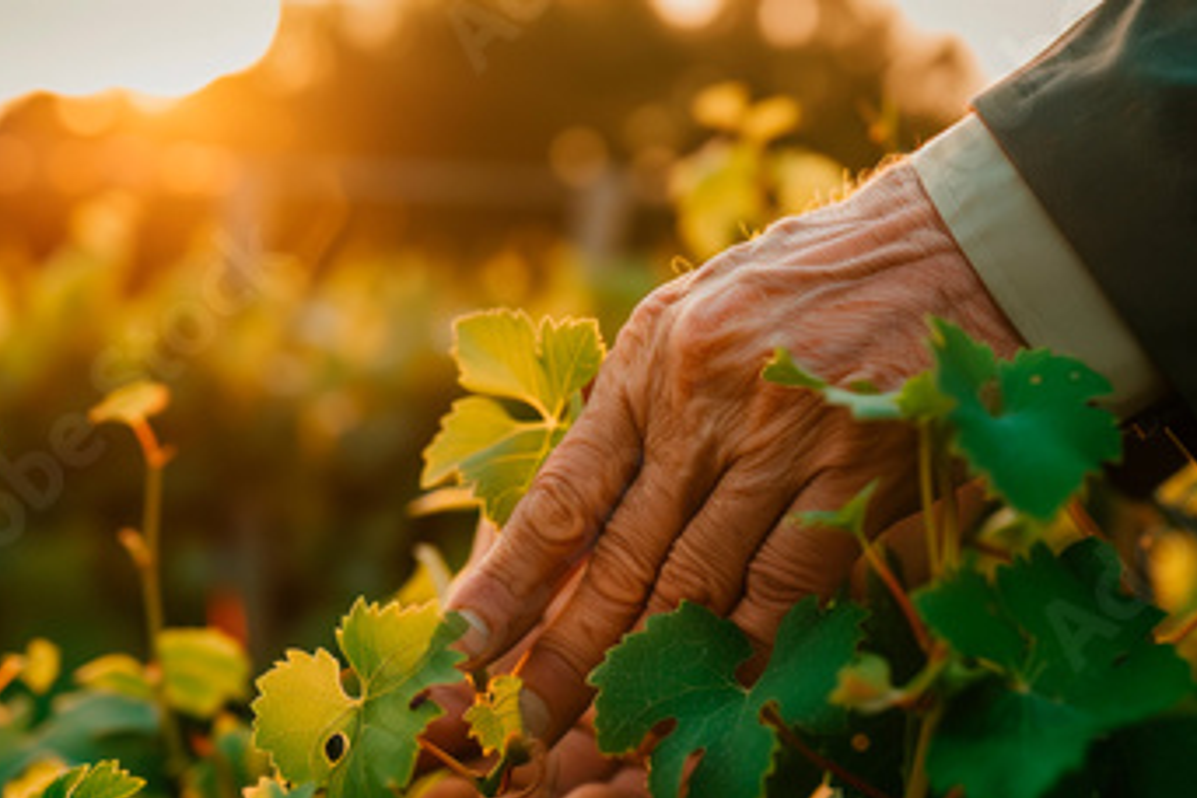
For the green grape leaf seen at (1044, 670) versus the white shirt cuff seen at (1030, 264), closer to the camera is the green grape leaf.
